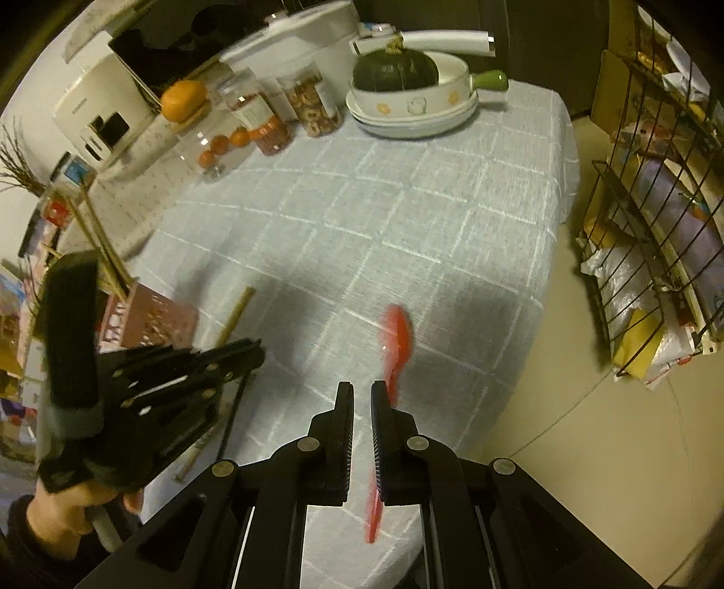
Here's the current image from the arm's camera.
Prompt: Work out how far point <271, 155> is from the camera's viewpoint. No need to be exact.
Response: About 0.36 meters.

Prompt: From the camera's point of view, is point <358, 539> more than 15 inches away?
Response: Nope.

